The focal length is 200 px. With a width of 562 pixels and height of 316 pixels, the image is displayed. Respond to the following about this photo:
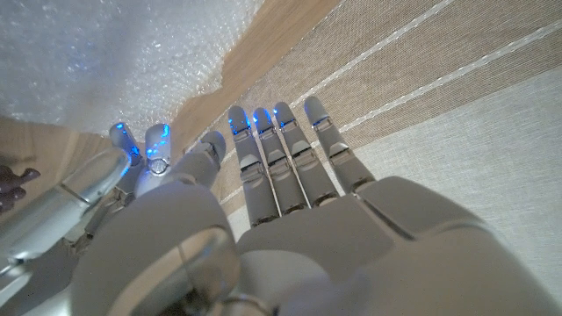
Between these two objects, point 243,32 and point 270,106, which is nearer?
point 243,32

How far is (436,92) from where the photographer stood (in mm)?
359

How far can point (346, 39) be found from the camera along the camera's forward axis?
0.398m

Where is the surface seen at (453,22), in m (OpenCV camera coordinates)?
(0.293, -0.215, 0.324)

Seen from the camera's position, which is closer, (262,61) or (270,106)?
(262,61)

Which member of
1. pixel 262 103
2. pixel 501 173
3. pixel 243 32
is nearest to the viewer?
pixel 243 32

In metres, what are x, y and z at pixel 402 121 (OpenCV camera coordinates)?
(0.255, -0.078, 0.395)

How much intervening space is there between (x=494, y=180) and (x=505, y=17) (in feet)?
0.806

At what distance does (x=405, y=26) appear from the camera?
35.2 centimetres

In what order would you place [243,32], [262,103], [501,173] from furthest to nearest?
[262,103] > [501,173] > [243,32]

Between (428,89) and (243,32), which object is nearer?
(243,32)

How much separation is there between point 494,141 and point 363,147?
0.212 meters

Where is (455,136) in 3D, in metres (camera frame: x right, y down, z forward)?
(0.334, -0.046, 0.365)

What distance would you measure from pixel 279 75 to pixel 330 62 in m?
0.123

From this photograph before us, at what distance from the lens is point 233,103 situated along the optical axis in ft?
1.829

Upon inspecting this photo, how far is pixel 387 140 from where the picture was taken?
41.7 cm

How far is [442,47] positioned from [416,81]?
56 millimetres

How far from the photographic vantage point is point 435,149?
384 mm

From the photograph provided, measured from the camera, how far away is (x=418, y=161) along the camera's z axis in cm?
40.4

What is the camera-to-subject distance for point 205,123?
1.921 feet

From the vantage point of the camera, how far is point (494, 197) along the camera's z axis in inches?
14.40

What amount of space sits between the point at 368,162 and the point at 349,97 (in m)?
0.142

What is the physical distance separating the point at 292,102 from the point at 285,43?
0.399 ft
